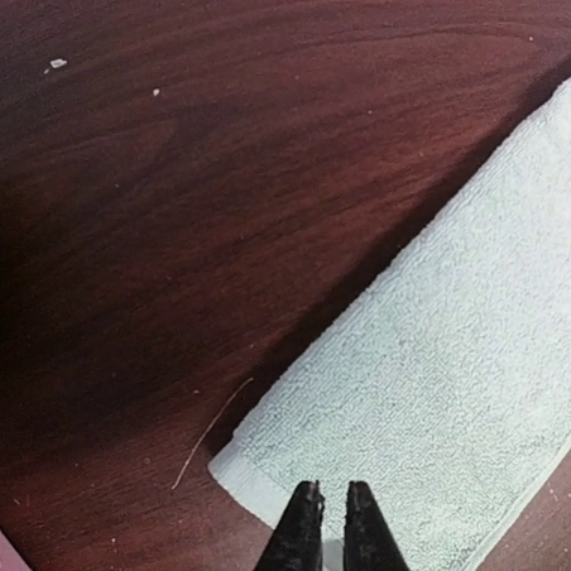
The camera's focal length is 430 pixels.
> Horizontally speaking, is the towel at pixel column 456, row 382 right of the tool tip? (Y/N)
Y.
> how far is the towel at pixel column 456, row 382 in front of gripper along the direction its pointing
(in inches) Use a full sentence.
The forward distance from the fingertips along the approach axis to the towel at pixel column 456, row 382 is 2.7 in.
